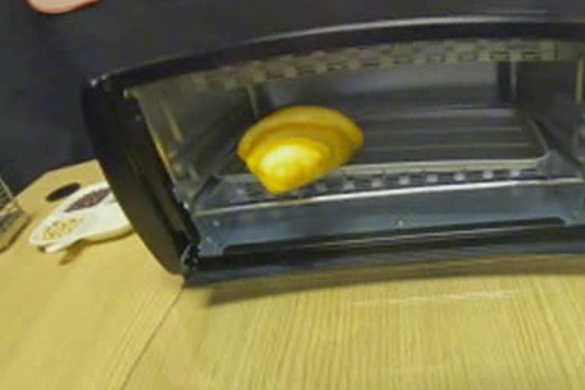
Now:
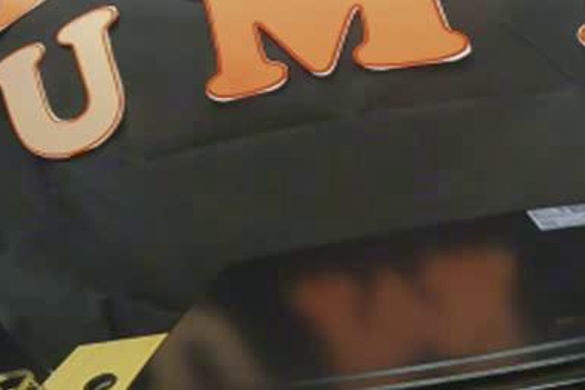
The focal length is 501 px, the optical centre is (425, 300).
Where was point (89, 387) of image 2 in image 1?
[51, 196]
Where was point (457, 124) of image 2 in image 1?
out of view
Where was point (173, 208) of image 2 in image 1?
[162, 49]
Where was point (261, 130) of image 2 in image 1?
out of view
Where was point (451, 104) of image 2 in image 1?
out of view
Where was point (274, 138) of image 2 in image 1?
out of view
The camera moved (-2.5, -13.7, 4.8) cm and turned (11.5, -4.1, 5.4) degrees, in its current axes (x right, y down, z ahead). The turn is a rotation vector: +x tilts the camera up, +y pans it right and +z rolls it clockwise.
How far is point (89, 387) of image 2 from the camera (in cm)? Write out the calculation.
In image 1: (51, 196)
Lens distortion: too large to triangulate
Estimated depth ≈ 64.4 cm
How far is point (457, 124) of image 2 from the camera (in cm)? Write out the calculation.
In image 1: out of view, so can't triangulate
Estimated depth ≈ 70.1 cm
